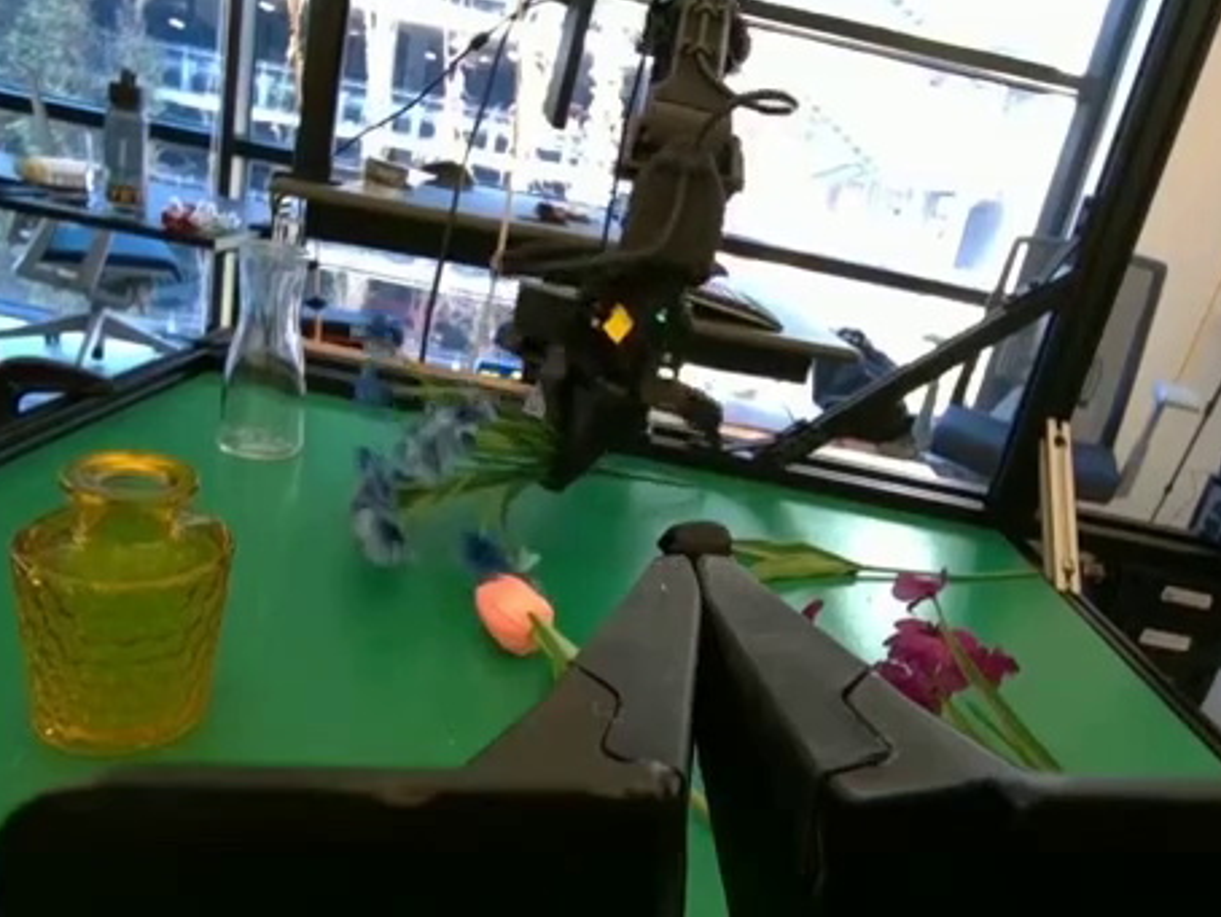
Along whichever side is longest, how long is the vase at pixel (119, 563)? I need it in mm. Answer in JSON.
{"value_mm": 109}
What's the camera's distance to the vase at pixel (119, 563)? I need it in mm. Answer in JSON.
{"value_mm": 301}
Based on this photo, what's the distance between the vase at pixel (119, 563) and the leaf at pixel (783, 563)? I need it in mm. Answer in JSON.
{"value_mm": 425}
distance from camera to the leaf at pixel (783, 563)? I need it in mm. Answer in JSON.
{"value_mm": 609}
